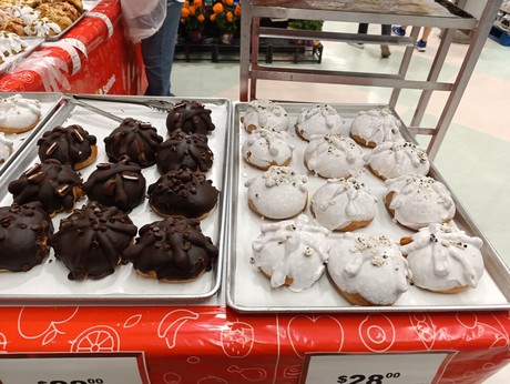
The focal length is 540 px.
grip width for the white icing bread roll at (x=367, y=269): 11.5 cm
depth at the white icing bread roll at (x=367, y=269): 70.2 cm
